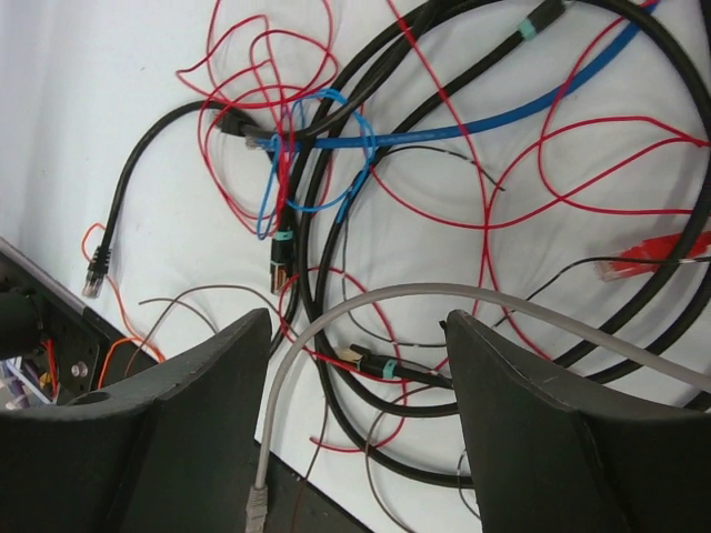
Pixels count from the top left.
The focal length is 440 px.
camera depth of the point at [23, 147]:
16.4 inches.
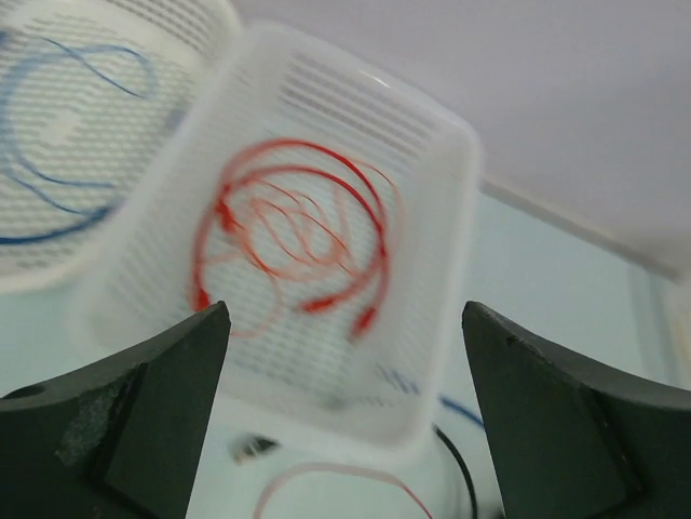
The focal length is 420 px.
camera depth of the point at [483, 57]:
16.8 inches.
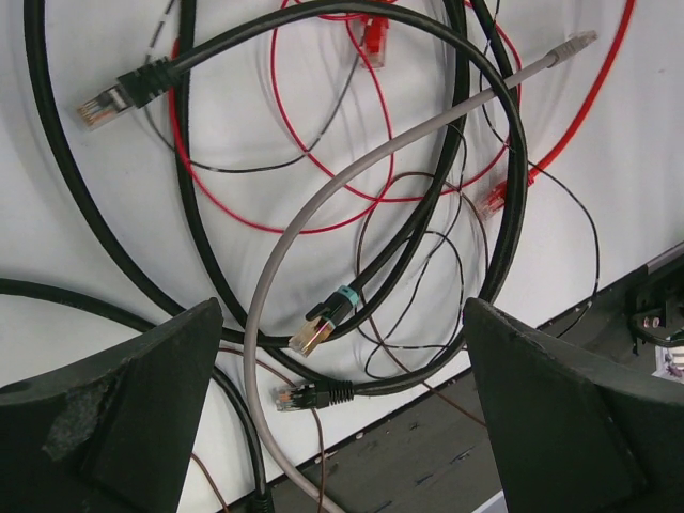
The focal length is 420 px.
camera depth of the point at [191, 379]:
4.7 inches.
